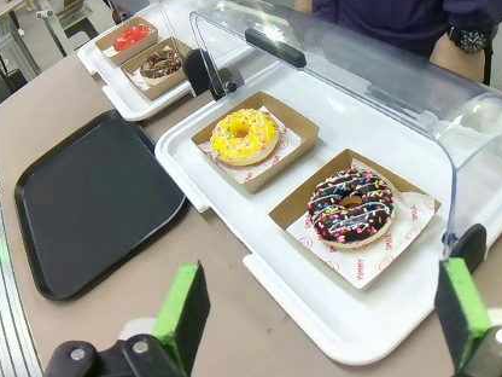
Input: How wide is the small brown cardboard holder located at (x=257, y=175) from the gripper's point of view (inches)? Answer in a sentence.
Output: The span of the small brown cardboard holder located at (x=257, y=175) from edge to edge is 5.1 inches.
Input: Of the two, the yellow donut and the white display tray located at (x=356, y=326), which is closest to the camera? Answer in a sentence.
Output: In the depth comparison of the yellow donut and the white display tray located at (x=356, y=326), the closer one is the white display tray.
Input: What depth does the camera see the small brown cardboard holder located at (x=257, y=175) at (inches)? Answer in a sentence.
Output: The range from the camera to the small brown cardboard holder located at (x=257, y=175) is 21.1 inches.
